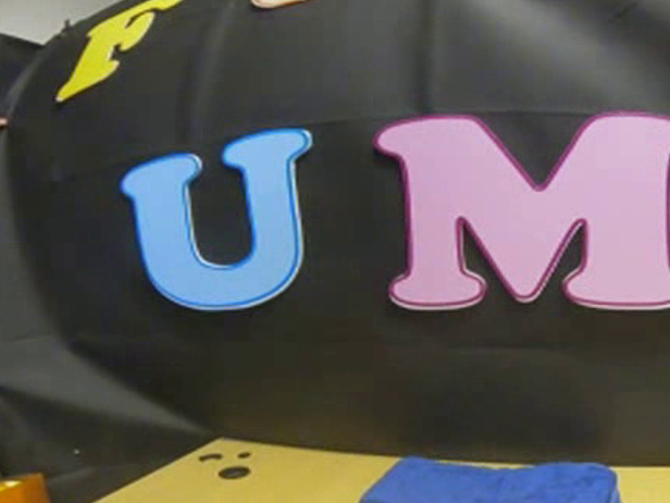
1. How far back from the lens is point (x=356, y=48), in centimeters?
74.3 centimeters
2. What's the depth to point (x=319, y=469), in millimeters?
793 millimeters
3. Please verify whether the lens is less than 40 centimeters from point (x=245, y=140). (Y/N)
N
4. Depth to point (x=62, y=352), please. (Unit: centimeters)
97.8 centimeters
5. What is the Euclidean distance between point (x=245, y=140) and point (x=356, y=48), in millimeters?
241 millimeters
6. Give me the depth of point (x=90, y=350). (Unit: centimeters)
98.7 centimeters
